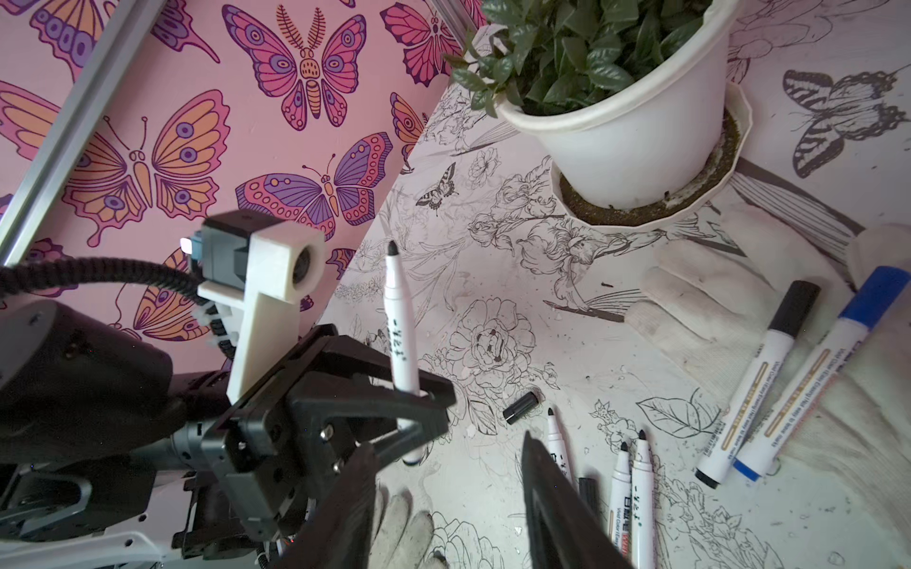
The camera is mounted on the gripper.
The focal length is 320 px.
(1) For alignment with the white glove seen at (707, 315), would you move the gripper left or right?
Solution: Hmm, right.
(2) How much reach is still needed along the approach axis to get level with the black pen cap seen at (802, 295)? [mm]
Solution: Roughly 118 mm ahead of the tips.
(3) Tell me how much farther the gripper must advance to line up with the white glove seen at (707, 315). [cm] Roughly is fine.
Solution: 14 cm from the fingertips.
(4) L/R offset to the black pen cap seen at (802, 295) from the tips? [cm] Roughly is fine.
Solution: 23 cm to the right or so.
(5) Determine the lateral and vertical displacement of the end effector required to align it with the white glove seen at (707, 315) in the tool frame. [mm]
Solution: The gripper should go 191 mm to the right and 40 mm down.
